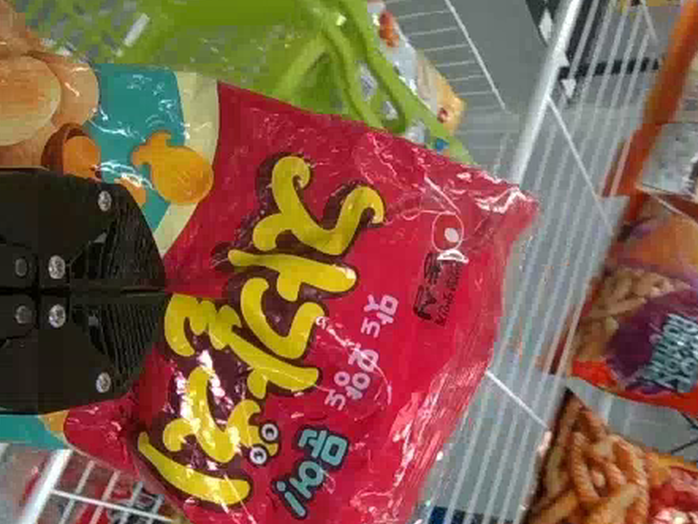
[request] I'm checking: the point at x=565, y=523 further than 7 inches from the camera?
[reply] yes
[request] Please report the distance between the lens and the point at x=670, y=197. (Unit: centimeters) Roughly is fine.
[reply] roughly 46 centimeters
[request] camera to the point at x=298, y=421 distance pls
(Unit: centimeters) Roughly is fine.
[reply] roughly 20 centimeters
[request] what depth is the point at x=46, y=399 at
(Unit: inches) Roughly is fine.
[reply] roughly 5 inches
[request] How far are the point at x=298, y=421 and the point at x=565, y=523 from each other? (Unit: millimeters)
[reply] roughly 258 millimeters
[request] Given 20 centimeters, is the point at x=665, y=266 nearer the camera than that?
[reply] no
